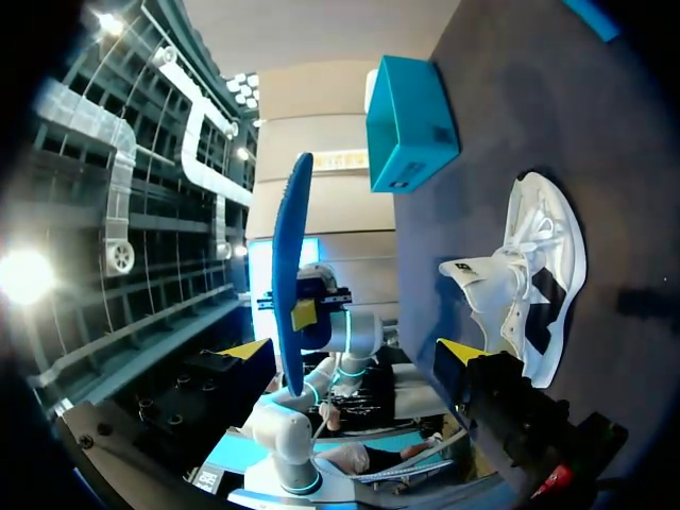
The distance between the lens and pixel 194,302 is 4.9 m.
